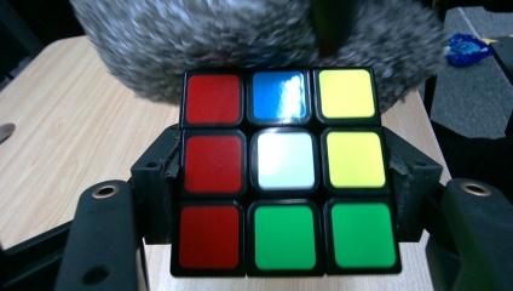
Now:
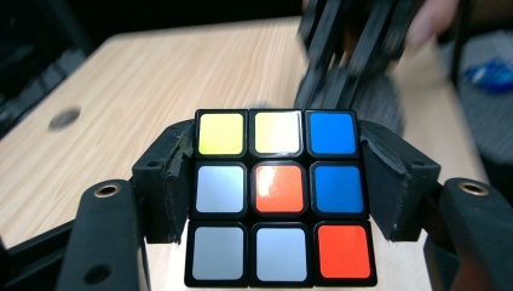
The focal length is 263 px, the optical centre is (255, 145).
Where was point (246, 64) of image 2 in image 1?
hidden
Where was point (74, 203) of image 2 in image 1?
[2, 236]
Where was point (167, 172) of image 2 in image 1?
on the gripper
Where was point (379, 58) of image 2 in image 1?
moved
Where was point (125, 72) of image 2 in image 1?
[66, 78]
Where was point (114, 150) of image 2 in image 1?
[51, 169]
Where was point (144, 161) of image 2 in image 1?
on the gripper
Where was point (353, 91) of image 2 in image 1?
hidden
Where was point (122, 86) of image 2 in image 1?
[63, 95]
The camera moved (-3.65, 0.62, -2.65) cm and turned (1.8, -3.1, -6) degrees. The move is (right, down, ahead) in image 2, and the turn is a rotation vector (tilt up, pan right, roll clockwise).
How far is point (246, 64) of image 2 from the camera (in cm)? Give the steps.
In image 1: hidden, so can't triangulate
Estimated depth ~ 39.9 cm
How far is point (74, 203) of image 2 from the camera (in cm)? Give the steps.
In image 1: (2, 236)
Lens distortion: small
Corrected for the turn = (2, 236) rotated by (-1.8, 3.1, 6) degrees = (18, 215)
Shift in x = 18 - 74 = -56 px
Pixels from centre = 18 - 255 = -237 px
Depth = (focal length * move right - pixels from centre * move ahead) / shift = (263 * (-3.65) - (-237) * (-2.65)) / (-56) = (-959.95 - 628.05) / (-56) = -1588 / (-56) = 28.4 cm
